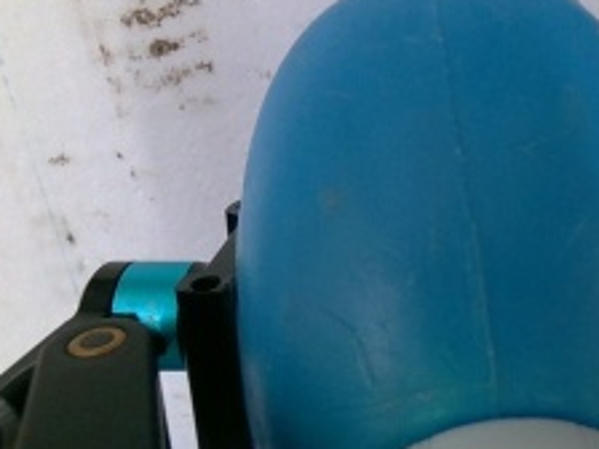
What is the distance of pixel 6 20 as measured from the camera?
22.2cm

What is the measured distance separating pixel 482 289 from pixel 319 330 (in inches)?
0.80

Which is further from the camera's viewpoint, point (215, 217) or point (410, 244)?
point (215, 217)

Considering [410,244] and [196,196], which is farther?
[196,196]

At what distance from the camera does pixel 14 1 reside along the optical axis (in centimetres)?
21.9

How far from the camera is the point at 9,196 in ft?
0.806

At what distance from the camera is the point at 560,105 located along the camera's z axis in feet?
0.237

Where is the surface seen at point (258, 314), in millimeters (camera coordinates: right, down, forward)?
(-5, 12, 77)

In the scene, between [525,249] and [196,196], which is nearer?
[525,249]

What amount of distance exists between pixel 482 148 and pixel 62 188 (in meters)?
0.203

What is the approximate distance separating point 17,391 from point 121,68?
15.9cm

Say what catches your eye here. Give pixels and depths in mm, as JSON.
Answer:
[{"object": "bottle", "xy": [477, 207], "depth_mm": 70}]

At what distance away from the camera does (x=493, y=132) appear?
72 mm

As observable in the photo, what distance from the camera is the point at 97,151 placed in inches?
9.16

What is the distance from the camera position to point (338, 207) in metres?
0.074

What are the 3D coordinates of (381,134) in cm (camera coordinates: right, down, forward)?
(1.1, -1.2, 7.5)

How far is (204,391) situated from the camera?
9.2cm

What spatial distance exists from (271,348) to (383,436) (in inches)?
0.71
